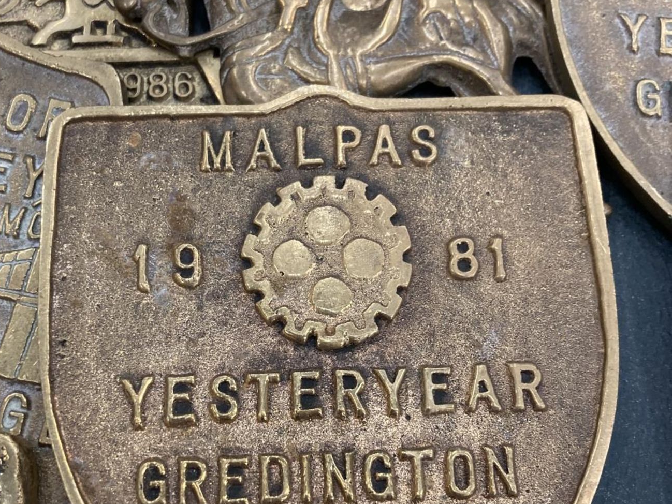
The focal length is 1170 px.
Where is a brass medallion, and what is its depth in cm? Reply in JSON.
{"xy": [329, 371], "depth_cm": 15.9}
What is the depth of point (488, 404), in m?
0.157
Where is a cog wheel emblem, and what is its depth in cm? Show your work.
Position in the image: (327, 262)
Edges: (317, 176), (339, 347)
Apparent size = sqrt((339 - 317)**2 + (347 - 176)**2) = 172 px
Physical size ~ 2.4 cm
Depth = focal length * physical size / apparent size = 1170 * 2.4 / 172 = 16.3 cm
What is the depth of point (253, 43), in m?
0.184
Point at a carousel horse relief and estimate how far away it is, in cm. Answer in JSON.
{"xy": [320, 21], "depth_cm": 18.4}
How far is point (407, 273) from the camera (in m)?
0.162
